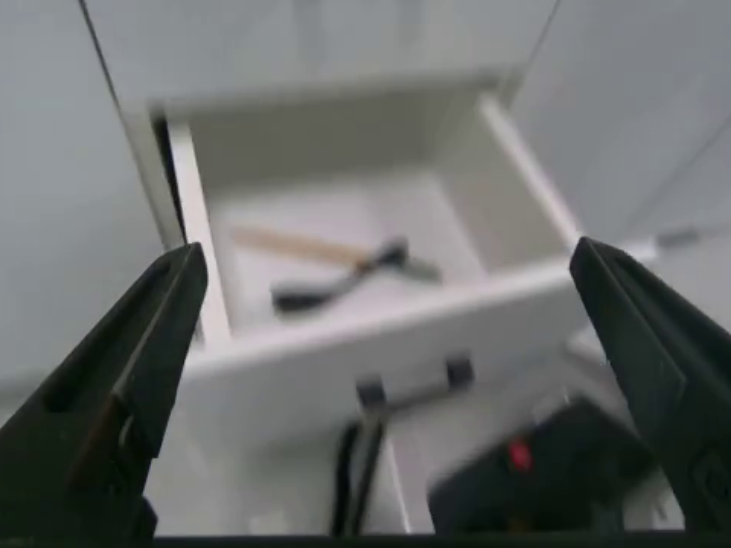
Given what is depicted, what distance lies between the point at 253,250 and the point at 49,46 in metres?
0.27

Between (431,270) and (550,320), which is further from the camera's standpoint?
(431,270)

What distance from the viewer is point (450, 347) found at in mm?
417

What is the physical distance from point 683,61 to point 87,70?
62.4 centimetres

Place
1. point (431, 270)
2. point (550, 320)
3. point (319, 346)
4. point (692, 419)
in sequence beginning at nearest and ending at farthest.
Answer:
point (692, 419)
point (319, 346)
point (550, 320)
point (431, 270)

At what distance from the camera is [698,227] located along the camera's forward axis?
1.00 m

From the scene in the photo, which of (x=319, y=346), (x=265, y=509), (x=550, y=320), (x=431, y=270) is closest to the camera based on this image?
(x=319, y=346)

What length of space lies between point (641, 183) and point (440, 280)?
0.45 meters

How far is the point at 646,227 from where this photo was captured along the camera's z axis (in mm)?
920

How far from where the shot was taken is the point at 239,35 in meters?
0.37

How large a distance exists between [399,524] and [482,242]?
0.34 m

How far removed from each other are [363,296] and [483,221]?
157mm

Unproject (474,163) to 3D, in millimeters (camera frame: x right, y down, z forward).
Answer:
(118, -121, 548)

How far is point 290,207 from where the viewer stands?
0.58 meters

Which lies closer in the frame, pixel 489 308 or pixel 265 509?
pixel 489 308

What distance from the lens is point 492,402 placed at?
672mm

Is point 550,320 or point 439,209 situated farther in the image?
point 439,209

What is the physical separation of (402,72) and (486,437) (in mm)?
462

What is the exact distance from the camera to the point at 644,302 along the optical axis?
0.10 m

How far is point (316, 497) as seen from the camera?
78.7 cm

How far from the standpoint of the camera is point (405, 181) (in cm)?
62.0

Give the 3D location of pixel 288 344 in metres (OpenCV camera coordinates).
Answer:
(-0.052, 0.048, 0.331)

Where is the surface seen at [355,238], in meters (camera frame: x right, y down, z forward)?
(-0.013, -0.041, 0.580)
